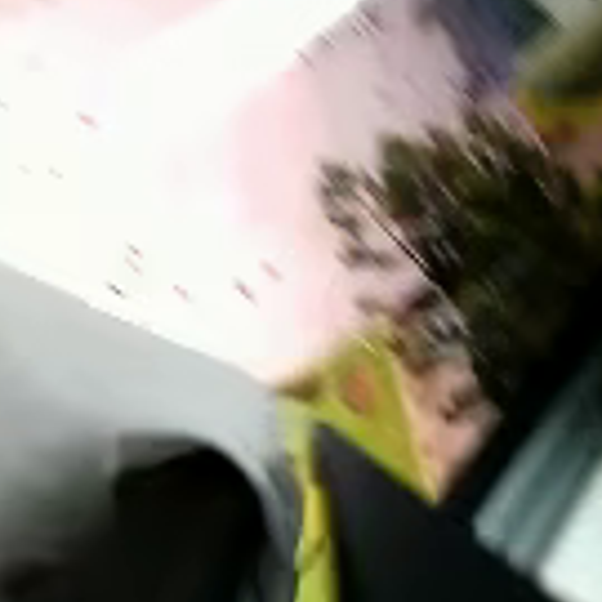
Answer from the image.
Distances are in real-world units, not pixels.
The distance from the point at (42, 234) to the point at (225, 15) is 21 centimeters.
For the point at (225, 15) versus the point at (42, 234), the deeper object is the point at (225, 15).
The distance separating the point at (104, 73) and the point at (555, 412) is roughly 32 centimeters.
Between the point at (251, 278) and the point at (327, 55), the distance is 18 centimeters.
